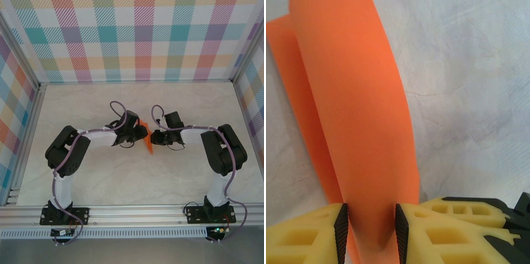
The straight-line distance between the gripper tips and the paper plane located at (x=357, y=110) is 2 inches.
